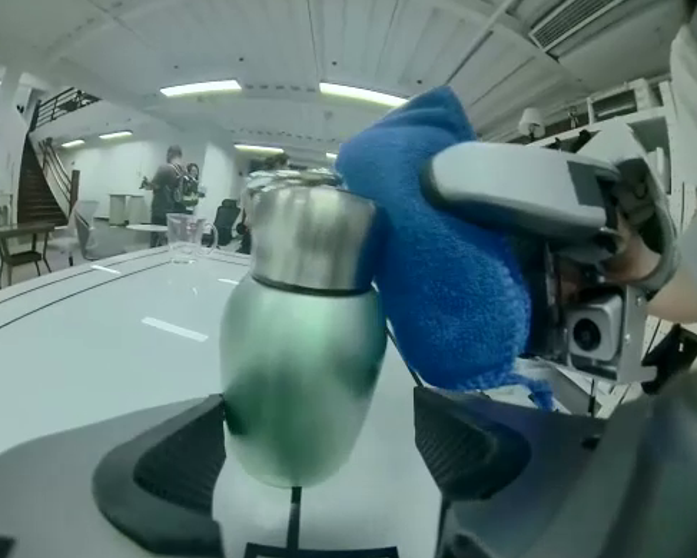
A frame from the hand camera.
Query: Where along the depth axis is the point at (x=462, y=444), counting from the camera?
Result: It's about 8.5 cm away.
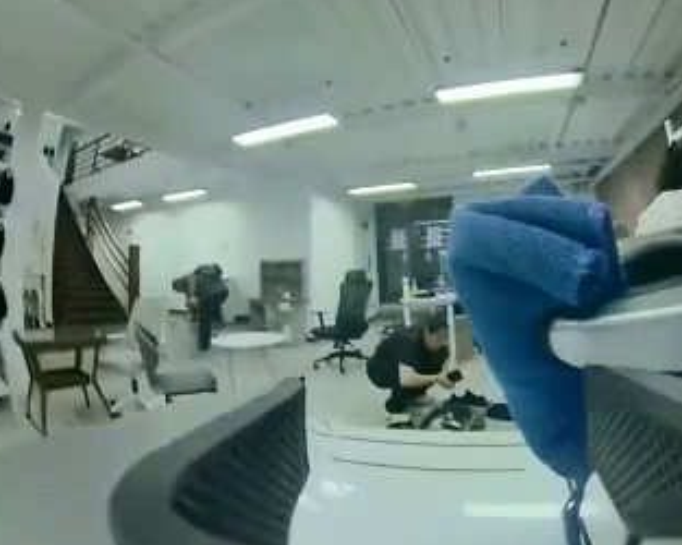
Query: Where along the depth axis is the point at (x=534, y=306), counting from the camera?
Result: It's about 12.0 cm away.
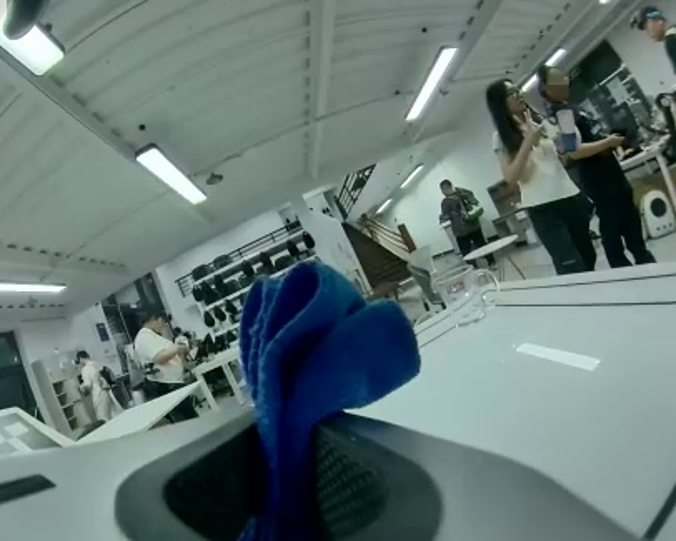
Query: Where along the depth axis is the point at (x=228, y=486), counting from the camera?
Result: It's about 7.1 cm away.
